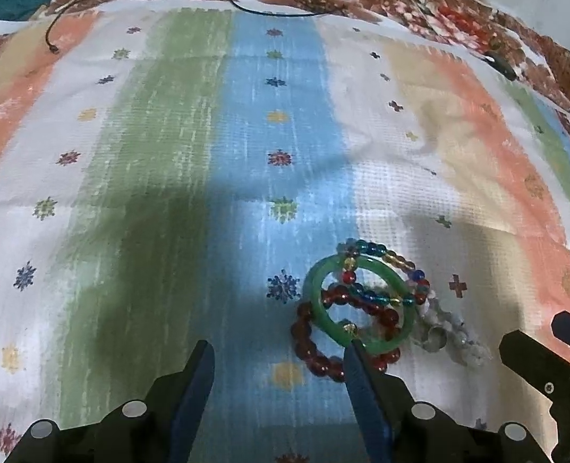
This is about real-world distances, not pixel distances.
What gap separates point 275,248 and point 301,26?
38.1 centimetres

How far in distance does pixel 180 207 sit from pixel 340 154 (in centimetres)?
14.6

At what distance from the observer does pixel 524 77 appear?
57.4cm

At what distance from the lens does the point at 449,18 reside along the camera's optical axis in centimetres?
56.9

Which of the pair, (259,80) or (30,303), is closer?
(30,303)

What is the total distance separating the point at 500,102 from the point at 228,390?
0.589 m

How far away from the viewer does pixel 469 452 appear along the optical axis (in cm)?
5.8

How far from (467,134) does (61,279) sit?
44.4 centimetres

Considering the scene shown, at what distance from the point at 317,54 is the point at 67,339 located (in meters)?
0.410

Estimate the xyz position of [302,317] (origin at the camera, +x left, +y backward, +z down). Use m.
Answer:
(-0.012, -0.208, 0.056)

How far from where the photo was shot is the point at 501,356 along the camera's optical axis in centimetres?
12.5

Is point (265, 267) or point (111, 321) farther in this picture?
point (265, 267)

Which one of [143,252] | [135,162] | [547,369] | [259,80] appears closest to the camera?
[547,369]

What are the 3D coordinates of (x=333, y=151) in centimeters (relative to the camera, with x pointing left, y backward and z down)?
(-4.3, -28.8, -7.3)

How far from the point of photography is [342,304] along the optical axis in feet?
0.709

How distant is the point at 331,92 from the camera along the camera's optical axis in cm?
34.0

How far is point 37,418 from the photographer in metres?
0.134

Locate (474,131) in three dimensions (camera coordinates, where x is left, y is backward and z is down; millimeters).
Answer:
(-245, -361, -136)

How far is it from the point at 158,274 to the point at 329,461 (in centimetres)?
16.4

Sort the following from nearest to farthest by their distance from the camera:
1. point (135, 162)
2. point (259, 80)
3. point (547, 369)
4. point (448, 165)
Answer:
point (547, 369)
point (135, 162)
point (448, 165)
point (259, 80)

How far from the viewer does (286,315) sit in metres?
0.207

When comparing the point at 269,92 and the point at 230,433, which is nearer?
the point at 230,433

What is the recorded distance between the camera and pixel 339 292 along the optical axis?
0.715ft
